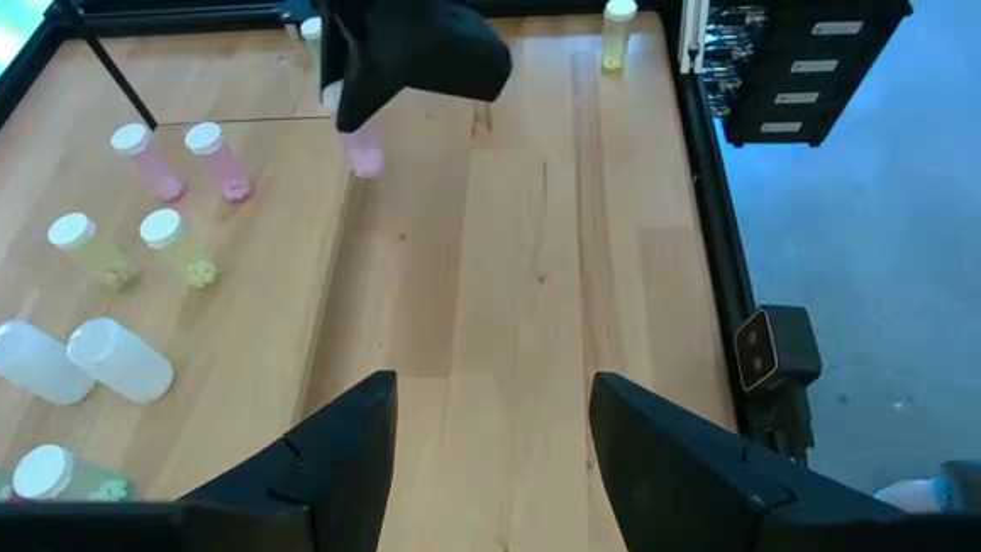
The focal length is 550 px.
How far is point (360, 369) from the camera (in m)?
0.402
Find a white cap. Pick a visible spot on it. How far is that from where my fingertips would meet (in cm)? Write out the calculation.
Where the fingertips would meet: pixel (494, 405), depth ≈ 11.0 cm
White cap: pixel (44, 466), depth ≈ 27.4 cm
Ahead = object depth - fingertip depth = 27.4 - 11.0 = 16.4 cm
Right of the fingertips ≈ -21.2 cm
Down from the fingertips ≈ 6.0 cm
Total distance = √(ahead² + right² + down²) = √(16.4² + (-21.2)² + 6.0²) = 27.5 cm
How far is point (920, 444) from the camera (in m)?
1.095
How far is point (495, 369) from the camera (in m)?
0.391
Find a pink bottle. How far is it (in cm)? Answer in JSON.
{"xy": [131, 141], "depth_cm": 39.9}
